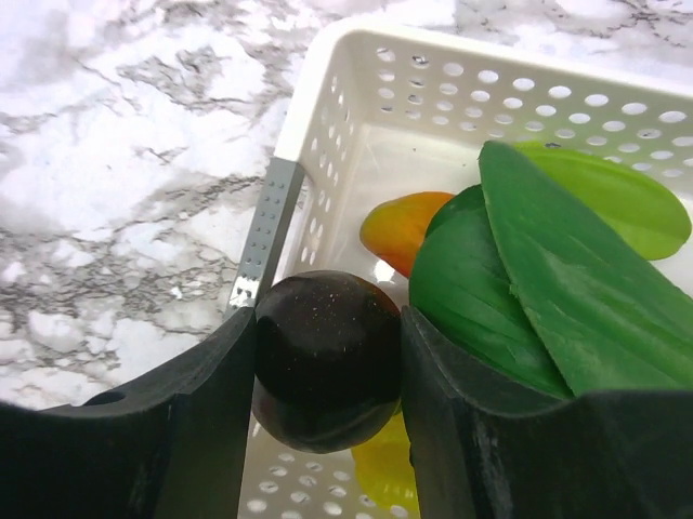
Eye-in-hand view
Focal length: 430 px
Prompt: Relative to where the hand is now, is the white basket at [395, 108] left or right? Reply in plain English.
Response: Should be right.

Prompt: How far ahead along the tool axis is the white basket at [395, 108] from the TCP? Reply in plain English.
Response: 12.9 cm in the pointing direction.

